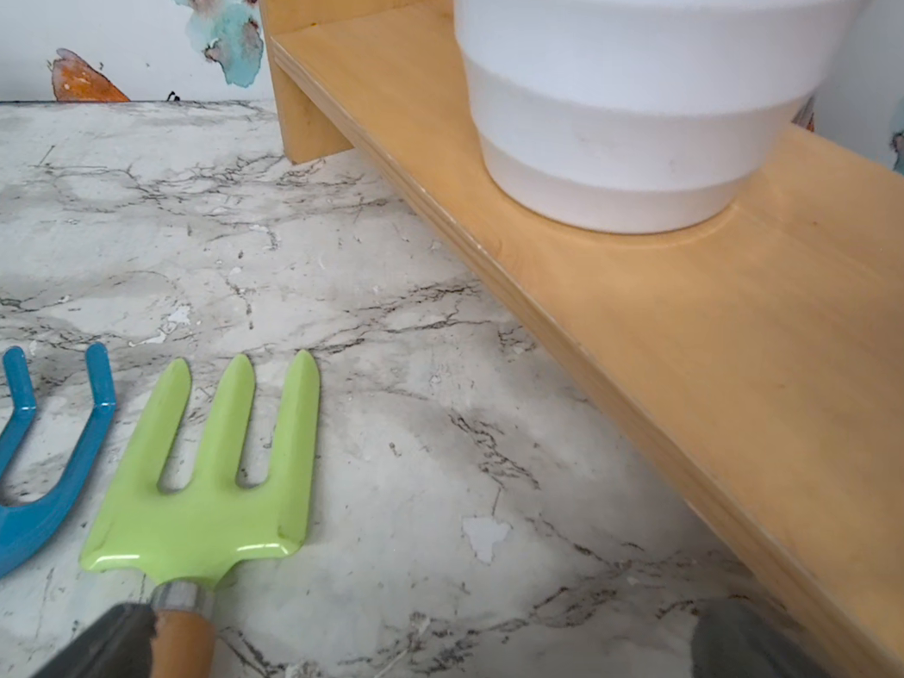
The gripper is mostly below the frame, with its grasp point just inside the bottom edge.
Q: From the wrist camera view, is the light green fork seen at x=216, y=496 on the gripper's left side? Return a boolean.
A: True
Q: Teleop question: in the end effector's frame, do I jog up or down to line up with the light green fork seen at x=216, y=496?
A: down
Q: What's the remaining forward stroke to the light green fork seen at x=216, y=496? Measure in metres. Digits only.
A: 0.085
